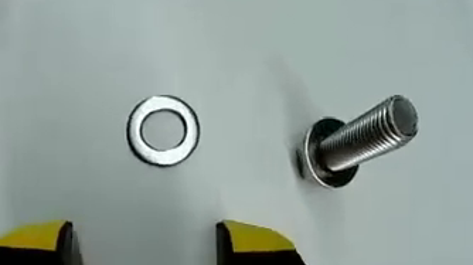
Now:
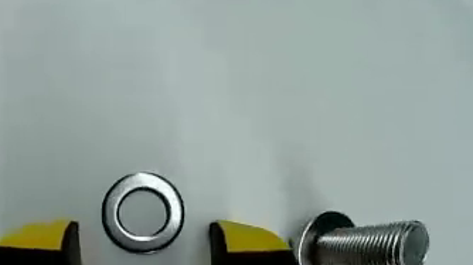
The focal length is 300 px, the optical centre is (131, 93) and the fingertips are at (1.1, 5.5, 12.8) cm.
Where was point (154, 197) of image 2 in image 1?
[173, 116]
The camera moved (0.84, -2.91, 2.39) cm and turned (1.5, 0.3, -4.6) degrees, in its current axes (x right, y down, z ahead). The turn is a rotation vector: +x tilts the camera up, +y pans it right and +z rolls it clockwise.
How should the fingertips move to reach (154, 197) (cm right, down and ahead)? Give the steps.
In image 1: (173, 116)
Lens distortion: small
Without the rotation = (173, 116) rotated by (-1.5, -0.3, 4.6) degrees = (169, 127)
Shift in y = 127 - 197 = -70 px
Pixels from centre = 127 - 93 = 34 px
Depth = (focal length · move down - pixels from centre · move ahead) / shift = (300 · (-2.91) - 34 · 2.39) / (-70) = (-873 - 81.26) / (-70) = -954.26 / (-70) = 13.6 cm
Right of the camera ≈ 1.1 cm
Down from the camera ≈ 4.9 cm
From the fingertips = (right, down, depth) - fingertips = (1.1, 4.9, 13.6) - (1.1, 5.5, 12.8) = (0.0, -0.6, 0.8) cm
Is that point where the fingertips would close? maybe
